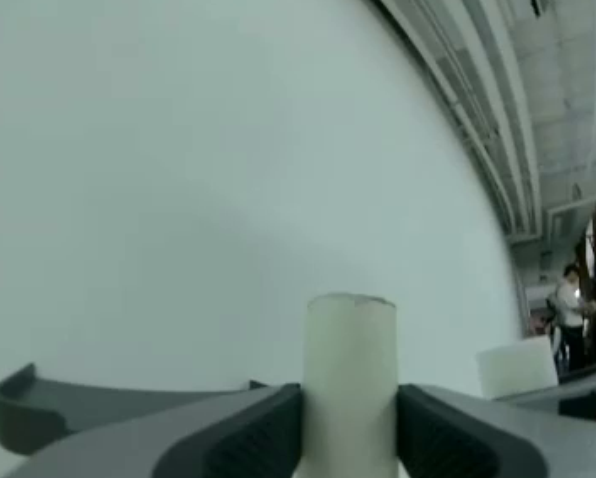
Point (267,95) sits 33 cm from the camera.
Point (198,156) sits 25 cm from the camera.
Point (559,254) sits 318 cm from the camera.
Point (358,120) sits 49 cm from the camera.
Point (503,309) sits 142 cm from the camera.
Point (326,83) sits 45 cm from the camera.
